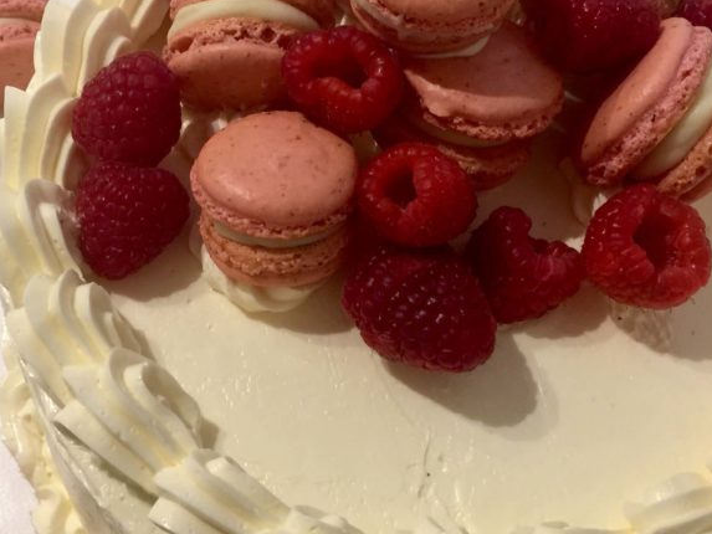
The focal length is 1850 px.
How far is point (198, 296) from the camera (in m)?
0.430
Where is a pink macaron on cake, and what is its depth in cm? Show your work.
Location: (272, 206)
Endpoints: (260, 308), (286, 112)
Size in the image = √((286 − 260)² + (308 − 112)²) = 198 px
Physical size ≈ 4.3 cm
Distance from the camera = focal length × physical size ÷ size in the image = 1850 × 4.3 ÷ 198 = 40.2 cm
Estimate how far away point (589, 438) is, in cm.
42.0
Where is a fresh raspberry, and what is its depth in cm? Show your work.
Location: (420, 309)
Endpoints: (349, 275), (495, 344)
Size in the image = √((495 − 349)² + (344 − 275)²) = 161 px
Physical size ≈ 3.5 cm
Distance from the camera = focal length × physical size ÷ size in the image = 1850 × 3.5 ÷ 161 = 40.2 cm
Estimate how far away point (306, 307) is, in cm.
42.9
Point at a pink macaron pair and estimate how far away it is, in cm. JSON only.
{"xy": [674, 117], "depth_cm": 41.8}
